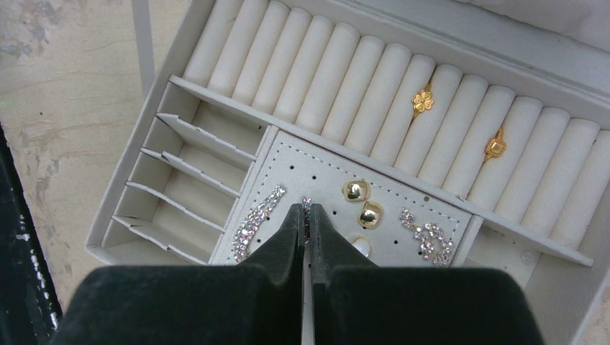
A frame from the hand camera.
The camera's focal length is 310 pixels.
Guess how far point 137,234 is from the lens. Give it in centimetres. 17.8 cm, roughly.
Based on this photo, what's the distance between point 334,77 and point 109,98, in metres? approx 0.201 m
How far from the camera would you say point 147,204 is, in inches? Looks like 7.3 in.
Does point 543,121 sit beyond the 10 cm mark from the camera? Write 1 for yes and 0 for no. 1
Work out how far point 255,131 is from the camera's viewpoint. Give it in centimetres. Roughly 18.0 cm.
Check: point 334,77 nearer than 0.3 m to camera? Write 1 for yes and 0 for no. 1
